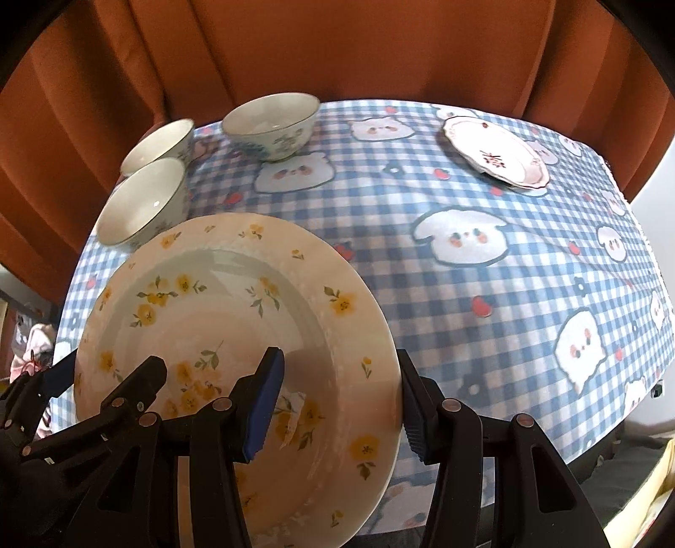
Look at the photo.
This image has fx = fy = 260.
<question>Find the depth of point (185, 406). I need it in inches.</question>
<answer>approximately 5.2 inches</answer>
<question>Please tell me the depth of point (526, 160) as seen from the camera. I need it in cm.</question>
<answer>approximately 29.2 centimetres</answer>
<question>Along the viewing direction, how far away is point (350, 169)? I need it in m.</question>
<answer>approximately 0.298 metres</answer>
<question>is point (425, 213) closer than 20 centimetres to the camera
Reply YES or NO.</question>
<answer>NO</answer>
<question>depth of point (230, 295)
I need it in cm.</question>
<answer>approximately 15.1 centimetres</answer>
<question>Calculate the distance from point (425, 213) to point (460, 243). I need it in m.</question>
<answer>approximately 0.051 metres</answer>
